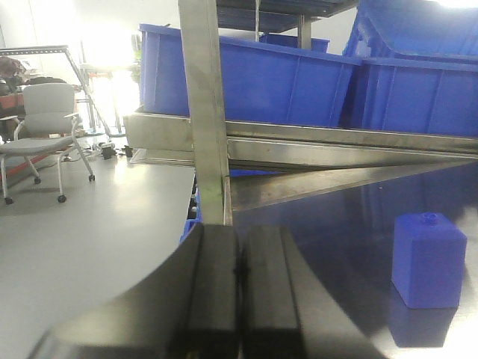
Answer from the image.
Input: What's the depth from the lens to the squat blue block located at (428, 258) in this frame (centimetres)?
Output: The camera is 30.2 cm from the squat blue block located at (428, 258).
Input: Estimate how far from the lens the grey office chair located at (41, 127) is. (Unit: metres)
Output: About 2.733 m from the camera.
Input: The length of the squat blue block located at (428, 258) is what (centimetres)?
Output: 8.0 cm, roughly.
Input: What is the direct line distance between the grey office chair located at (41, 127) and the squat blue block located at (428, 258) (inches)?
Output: It comes to 114.1 in.
